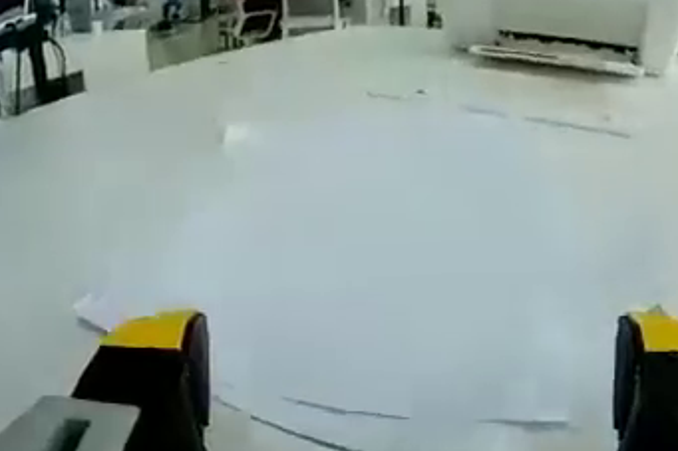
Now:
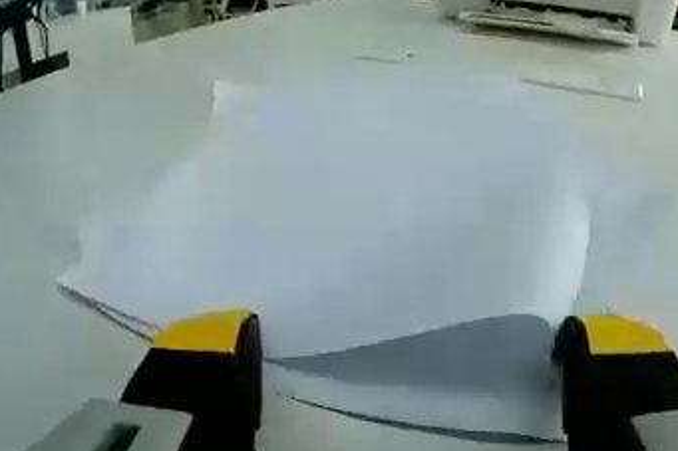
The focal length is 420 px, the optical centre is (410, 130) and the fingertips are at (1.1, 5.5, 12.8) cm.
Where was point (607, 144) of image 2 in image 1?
[606, 182]
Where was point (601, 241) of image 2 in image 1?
[603, 277]
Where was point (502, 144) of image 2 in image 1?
[502, 184]
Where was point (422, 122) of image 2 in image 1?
[426, 162]
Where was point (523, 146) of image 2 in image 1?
[524, 186]
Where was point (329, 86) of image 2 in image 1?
[337, 124]
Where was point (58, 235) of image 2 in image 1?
[72, 262]
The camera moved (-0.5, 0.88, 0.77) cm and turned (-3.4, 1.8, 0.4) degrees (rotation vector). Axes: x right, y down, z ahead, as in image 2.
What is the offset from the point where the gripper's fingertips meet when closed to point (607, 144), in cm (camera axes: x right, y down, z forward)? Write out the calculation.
Match in image 1: (606, 182)
Lens distortion: too large to triangulate
Estimated depth ~ 24.3 cm
Right of the camera ~ 12.4 cm
Down from the camera ~ 0.8 cm
From the fingertips = (right, down, depth) - fingertips = (12.4, 0.8, 24.3) - (1.1, 5.5, 12.8) = (11.3, -4.7, 11.5) cm
If I closed now, would that point be between the fingertips? no
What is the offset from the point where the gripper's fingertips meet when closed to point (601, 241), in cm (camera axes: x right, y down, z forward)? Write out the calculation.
Match in image 1: (603, 277)
Lens distortion: too large to triangulate
Estimated depth ~ 15.8 cm
Right of the camera ~ 8.0 cm
Down from the camera ~ 4.6 cm
From the fingertips = (right, down, depth) - fingertips = (8.0, 4.6, 15.8) - (1.1, 5.5, 12.8) = (6.9, -0.9, 3.0) cm
If I closed now, would that point be between the fingertips? no
